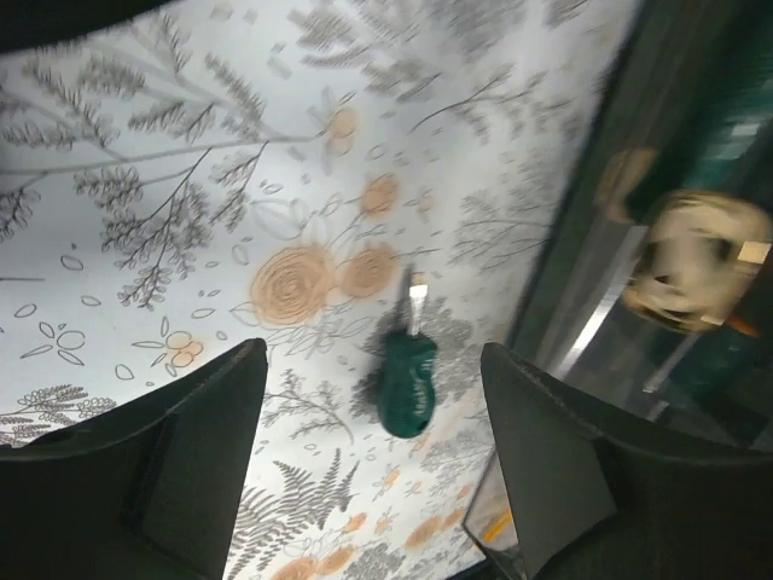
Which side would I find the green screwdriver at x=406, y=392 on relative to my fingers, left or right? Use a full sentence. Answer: To bring the tool in line with the green screwdriver at x=406, y=392, nudge it right.
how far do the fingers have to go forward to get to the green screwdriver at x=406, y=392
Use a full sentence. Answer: Ignoring sideways offset, the green screwdriver at x=406, y=392 is ahead of the fingertips along the gripper's pointing direction by 4 cm.
